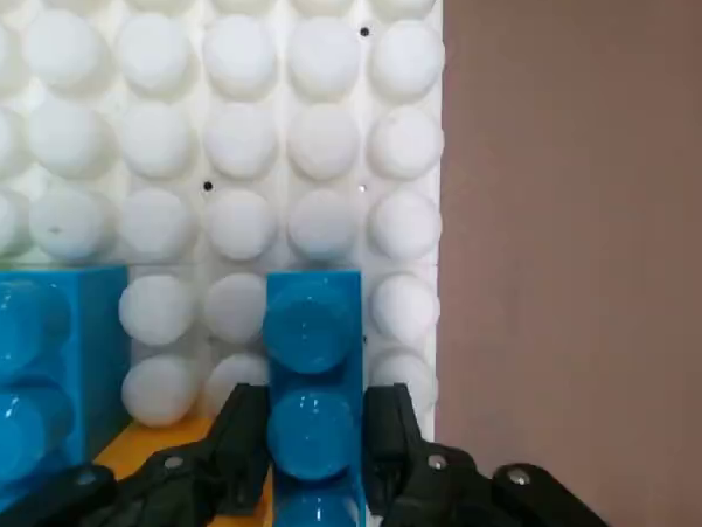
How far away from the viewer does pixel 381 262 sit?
0.593 feet

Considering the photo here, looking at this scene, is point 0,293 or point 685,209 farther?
point 685,209

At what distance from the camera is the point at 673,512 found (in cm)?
22.6

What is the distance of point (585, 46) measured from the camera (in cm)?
20.8

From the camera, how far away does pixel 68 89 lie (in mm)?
165

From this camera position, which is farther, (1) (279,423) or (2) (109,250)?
(2) (109,250)

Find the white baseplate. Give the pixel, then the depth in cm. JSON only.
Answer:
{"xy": [243, 131], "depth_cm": 16.7}

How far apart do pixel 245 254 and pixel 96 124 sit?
73mm

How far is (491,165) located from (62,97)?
0.178 m

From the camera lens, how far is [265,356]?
0.581 feet

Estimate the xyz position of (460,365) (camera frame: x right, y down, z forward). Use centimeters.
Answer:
(5.2, 4.8, 21.4)

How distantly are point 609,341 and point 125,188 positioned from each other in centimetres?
22.8

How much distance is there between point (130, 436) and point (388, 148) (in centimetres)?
14.5

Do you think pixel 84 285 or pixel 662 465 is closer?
pixel 84 285

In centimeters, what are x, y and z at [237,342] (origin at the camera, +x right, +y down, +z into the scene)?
(-4.3, 3.0, 17.1)

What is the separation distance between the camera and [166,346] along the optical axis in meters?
0.177

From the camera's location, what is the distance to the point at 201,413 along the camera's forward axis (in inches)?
7.08

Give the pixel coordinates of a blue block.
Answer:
(312, 382)

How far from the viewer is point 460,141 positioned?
8.15 inches
